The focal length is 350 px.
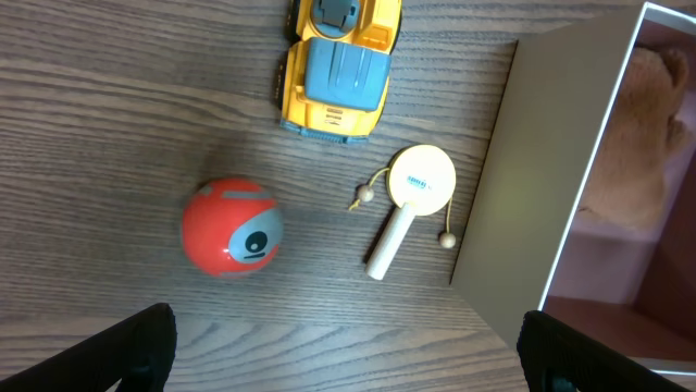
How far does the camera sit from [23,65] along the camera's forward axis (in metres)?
0.198

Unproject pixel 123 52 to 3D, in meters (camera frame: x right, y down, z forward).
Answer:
(-0.133, -0.085, 0.206)

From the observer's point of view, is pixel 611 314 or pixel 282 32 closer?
pixel 282 32

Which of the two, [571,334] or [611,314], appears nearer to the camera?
[571,334]

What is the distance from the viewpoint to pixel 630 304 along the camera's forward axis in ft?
1.007

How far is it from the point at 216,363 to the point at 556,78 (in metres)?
0.299

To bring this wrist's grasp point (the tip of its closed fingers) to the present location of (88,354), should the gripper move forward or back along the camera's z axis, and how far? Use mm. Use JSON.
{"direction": "back", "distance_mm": 30}

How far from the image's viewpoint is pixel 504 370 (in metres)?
0.315

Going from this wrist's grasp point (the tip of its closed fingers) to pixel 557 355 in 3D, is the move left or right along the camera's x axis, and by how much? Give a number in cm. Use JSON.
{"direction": "right", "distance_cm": 4.7}

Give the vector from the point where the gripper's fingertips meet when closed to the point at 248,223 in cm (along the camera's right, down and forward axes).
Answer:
(-5.3, -2.0, 9.2)

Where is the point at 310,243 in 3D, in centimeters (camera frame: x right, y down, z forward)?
(-2.8, 3.3, 25.4)

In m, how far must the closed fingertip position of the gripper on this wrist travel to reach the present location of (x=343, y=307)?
0.183

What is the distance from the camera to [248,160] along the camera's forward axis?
0.233 metres

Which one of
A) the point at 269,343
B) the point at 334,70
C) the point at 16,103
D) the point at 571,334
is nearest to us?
the point at 571,334

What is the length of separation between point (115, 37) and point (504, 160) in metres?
0.254

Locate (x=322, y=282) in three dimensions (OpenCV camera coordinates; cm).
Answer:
(-2.0, 6.3, 26.3)

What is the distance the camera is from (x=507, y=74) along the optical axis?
252 mm

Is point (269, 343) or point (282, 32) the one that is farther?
point (269, 343)

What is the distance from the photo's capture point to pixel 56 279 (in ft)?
0.748

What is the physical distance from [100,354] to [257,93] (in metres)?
0.185

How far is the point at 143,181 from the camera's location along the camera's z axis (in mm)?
224

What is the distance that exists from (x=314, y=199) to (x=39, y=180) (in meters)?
0.169

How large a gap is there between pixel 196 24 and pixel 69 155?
111mm

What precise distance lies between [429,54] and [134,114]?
7.57 inches

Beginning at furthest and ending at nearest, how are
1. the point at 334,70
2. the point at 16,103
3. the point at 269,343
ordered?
the point at 269,343, the point at 16,103, the point at 334,70

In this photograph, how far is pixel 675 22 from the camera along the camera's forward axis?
0.169 metres

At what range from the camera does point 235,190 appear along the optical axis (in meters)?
0.196
